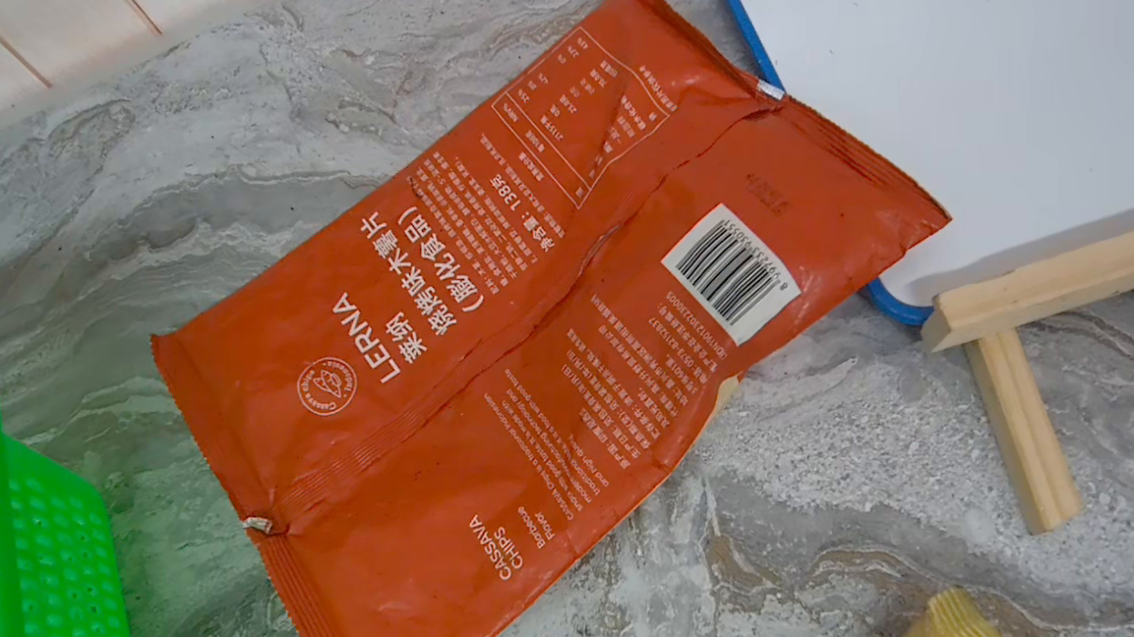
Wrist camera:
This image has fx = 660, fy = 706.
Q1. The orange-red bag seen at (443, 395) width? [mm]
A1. 187 millimeters

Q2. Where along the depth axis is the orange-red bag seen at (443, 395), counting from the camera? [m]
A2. 0.291 meters

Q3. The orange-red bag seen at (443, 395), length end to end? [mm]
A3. 287 millimeters

